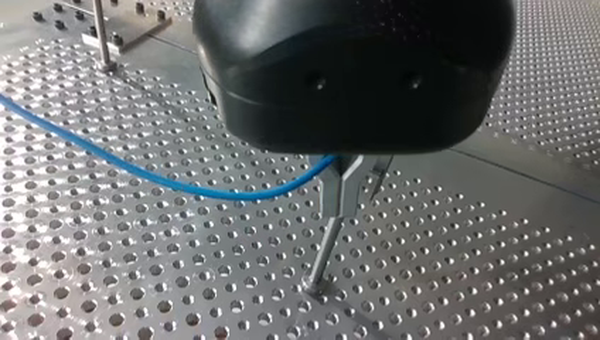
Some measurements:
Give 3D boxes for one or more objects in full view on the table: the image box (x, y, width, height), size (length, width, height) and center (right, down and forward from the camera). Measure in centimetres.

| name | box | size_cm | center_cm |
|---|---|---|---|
| metal rod | [304, 217, 38, 76] | [1.1, 0.9, 7.0] | [1.4, 5.8, 27.7] |

